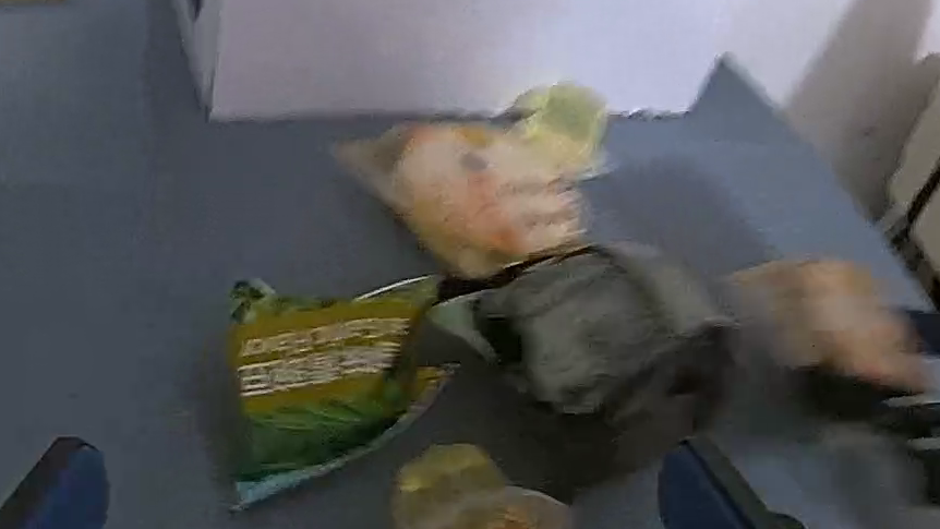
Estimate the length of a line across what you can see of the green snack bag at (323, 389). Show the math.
True size ≈ 5.4 cm
Endpoints: (232, 393), (437, 386)
Apparent size = √((437 - 232)² + (393 - 386)²) = 205 px
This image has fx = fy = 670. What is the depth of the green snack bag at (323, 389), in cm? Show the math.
Depth = focal length × true size / apparent size = 670 × 5.4 / 205 = 17.6 cm
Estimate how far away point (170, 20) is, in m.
0.313
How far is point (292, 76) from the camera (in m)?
0.261
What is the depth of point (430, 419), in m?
0.199
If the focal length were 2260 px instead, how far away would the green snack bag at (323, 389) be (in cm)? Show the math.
Depth = focal length × true size / apparent size = 2260 × 5.4 / 205 = 59.5 cm
